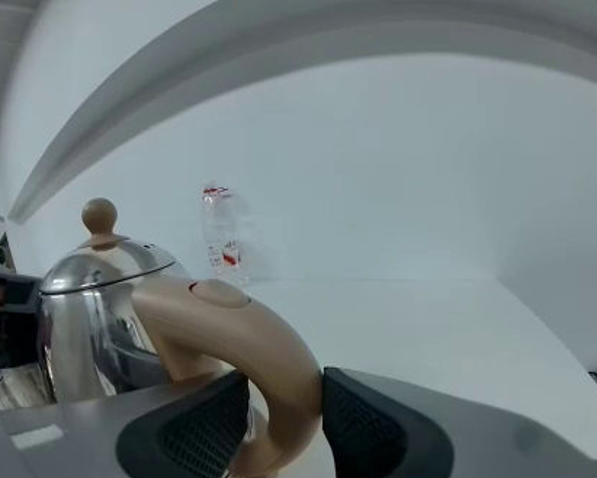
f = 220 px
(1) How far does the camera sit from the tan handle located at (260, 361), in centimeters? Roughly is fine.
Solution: Roughly 8 cm from the viewpoint.
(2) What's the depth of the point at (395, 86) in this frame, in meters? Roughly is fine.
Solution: Maybe 0.42 m.
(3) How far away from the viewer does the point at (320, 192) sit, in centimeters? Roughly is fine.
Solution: I'd estimate 53 cm.
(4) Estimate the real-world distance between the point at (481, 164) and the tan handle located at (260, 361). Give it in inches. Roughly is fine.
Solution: About 23 in.
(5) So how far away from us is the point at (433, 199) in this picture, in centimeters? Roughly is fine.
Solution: Roughly 46 cm.
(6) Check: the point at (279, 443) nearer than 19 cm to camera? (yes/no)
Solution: yes
